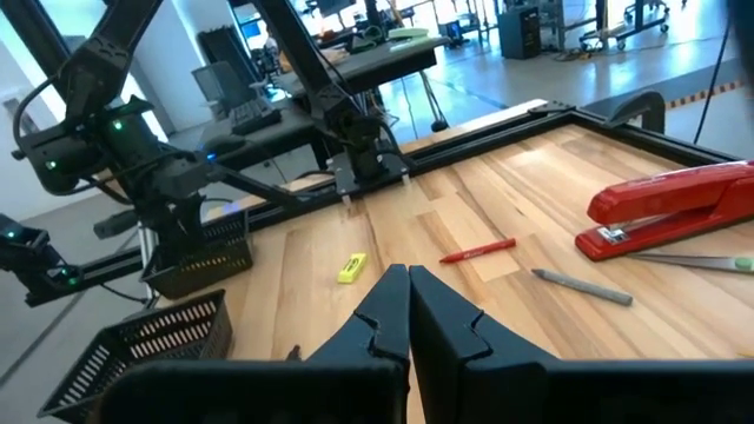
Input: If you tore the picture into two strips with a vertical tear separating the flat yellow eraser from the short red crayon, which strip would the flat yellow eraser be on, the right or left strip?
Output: left
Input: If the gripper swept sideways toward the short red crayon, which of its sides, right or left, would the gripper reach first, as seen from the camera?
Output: left
